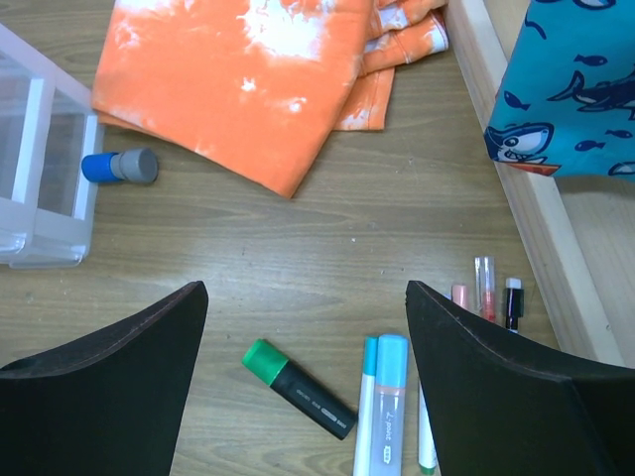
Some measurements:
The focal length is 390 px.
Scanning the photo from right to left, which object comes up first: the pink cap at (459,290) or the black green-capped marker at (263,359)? the pink cap
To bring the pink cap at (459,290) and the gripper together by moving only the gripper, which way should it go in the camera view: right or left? right
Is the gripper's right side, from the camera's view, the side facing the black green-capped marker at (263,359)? no
